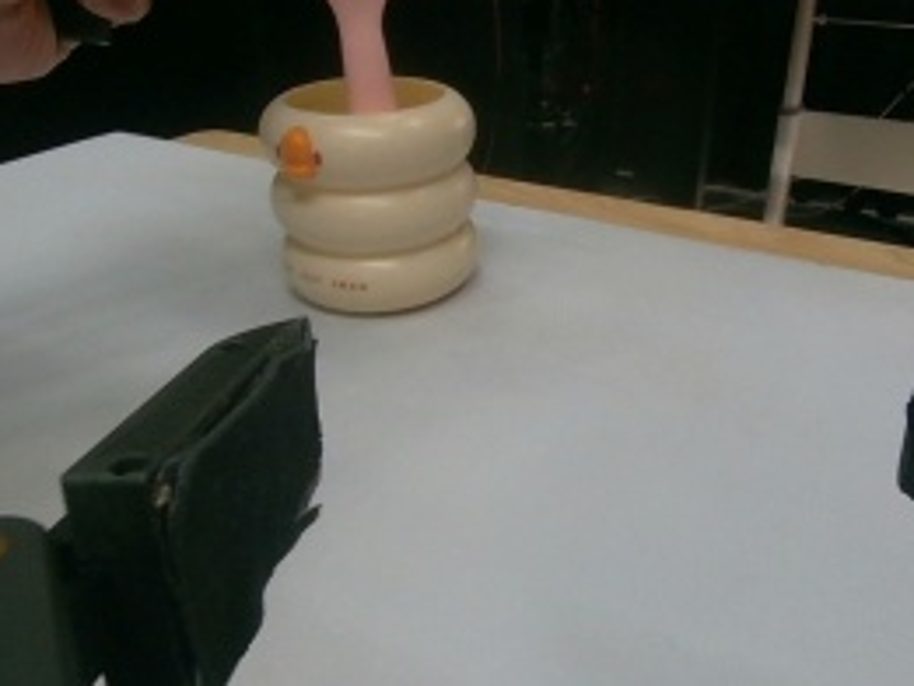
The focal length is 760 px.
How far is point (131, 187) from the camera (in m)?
0.545
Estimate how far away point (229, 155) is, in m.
0.610
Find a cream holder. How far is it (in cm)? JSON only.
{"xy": [372, 183], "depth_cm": 34.1}
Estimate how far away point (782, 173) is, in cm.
168.4
